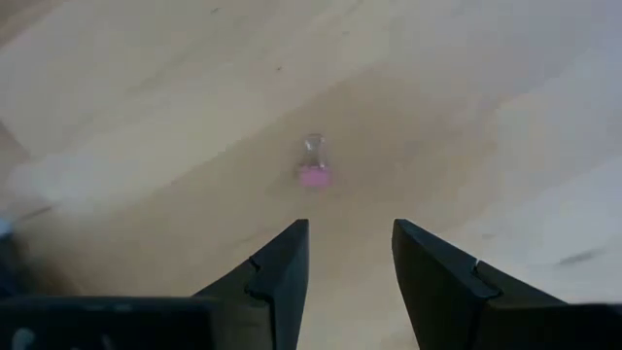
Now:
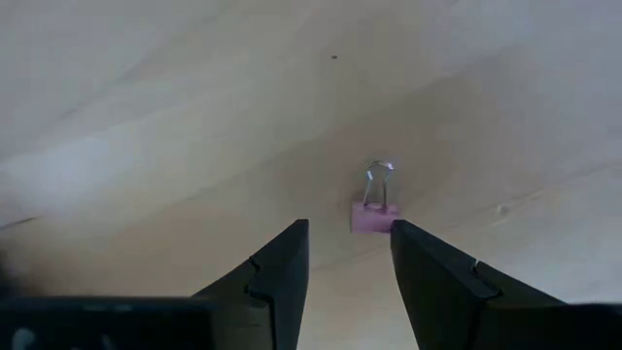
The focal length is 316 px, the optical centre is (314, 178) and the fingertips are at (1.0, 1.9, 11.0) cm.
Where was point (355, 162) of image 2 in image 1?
[298, 138]
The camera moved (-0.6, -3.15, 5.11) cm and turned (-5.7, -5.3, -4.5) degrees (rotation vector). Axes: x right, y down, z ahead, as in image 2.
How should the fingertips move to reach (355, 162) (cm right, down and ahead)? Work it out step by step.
In image 1: (298, 138)
Lens distortion: small
Corrected for the turn = (298, 138) rotated by (5.7, 5.3, 4.5) degrees = (332, 106)
Disparity in y = 106 - 162 = -56 px
Pixels from centre = 106 - 178 = -72 px
Depth = (focal length * move down - pixels from centre * move ahead) / disparity = (316 * (-3.15) - (-72) * 5.11) / (-56) = (-995.4 - (-367.92)) / (-56) = -627.48 / (-56) = 11.2 cm
Right of the camera = (x - centre x) * depth / focal length = (355 - 314) * 11.2 / 316 = 1.5 cm
Down from the camera = (y - centre y) * depth / focal length = (162 - 178) * 11.2 / 316 = -0.6 cm
From the fingertips = (right, down, depth) - fingertips = (1.5, -0.6, 11.2) - (1.0, 1.9, 11.0) = (0.5, -2.5, 0.2) cm
Between the fingers? no
